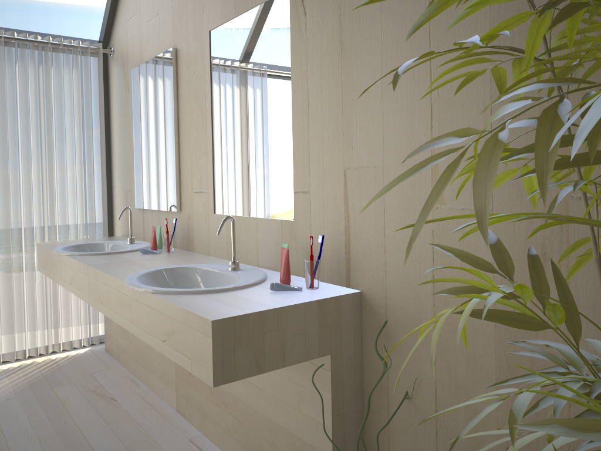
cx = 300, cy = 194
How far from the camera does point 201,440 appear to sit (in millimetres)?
2282

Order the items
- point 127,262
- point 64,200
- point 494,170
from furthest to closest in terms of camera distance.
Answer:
point 64,200, point 127,262, point 494,170

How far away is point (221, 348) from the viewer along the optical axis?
1.37m

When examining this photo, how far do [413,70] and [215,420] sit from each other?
1.67 m

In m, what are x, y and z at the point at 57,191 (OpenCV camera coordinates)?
(-1.62, -0.02, 3.45)

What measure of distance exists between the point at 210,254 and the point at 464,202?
1.47 m

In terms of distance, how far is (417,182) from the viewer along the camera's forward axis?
57.7 inches

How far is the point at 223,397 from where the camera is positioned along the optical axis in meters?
2.17

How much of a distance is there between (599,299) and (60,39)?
11.3 feet

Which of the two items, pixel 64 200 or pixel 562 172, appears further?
pixel 64 200

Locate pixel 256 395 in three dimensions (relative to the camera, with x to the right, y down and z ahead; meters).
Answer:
(-0.16, 0.75, 1.95)

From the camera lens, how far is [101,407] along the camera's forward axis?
8.66ft

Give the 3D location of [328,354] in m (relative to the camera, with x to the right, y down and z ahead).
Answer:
(0.08, 0.49, 1.58)

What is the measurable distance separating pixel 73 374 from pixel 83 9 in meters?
11.8

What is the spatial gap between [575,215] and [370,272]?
2.18 feet

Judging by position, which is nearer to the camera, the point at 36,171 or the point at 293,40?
the point at 293,40

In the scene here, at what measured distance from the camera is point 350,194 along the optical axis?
5.56 ft

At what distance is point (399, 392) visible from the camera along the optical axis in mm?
1547

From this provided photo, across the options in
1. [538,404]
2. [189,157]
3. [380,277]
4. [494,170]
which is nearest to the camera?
[494,170]

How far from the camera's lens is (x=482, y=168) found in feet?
1.35

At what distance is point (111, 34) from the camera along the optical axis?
11.9 feet

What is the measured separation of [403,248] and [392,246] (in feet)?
0.13
